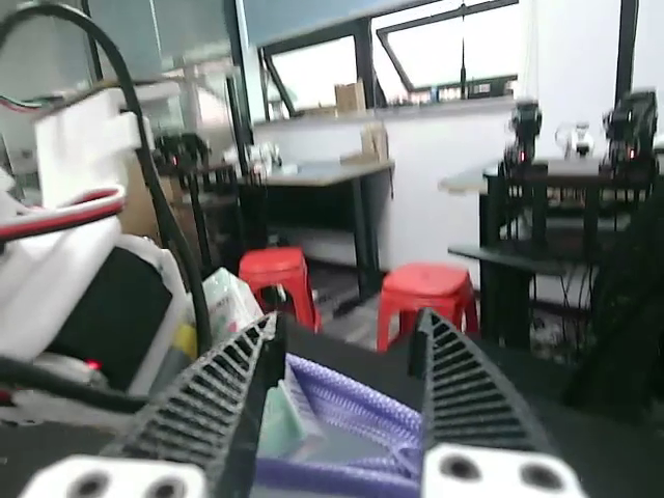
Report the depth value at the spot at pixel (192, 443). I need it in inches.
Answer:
~3.3in
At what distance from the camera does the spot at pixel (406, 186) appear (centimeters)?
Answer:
~244.5cm
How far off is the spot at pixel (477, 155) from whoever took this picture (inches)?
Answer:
~85.2in
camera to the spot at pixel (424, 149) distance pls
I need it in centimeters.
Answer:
~234.0cm
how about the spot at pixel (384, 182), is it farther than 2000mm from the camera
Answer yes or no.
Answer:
yes
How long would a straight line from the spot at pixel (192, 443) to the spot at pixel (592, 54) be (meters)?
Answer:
~2.115m
